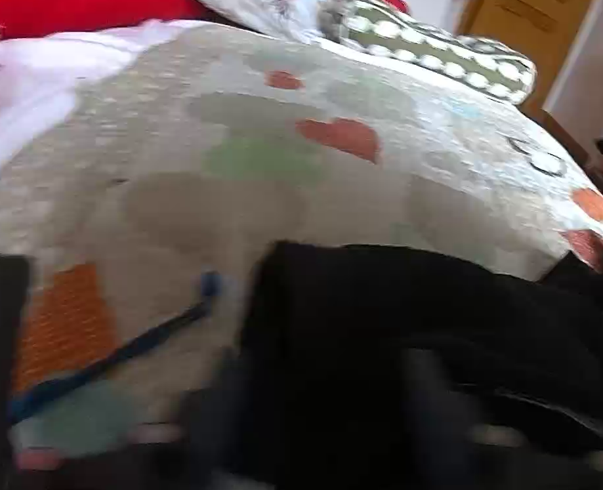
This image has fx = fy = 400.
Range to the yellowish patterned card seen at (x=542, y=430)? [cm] no yellowish patterned card visible
Tell me the distance from the viewpoint to the blue drawstring seen at (x=130, y=353). [cm] 17.7
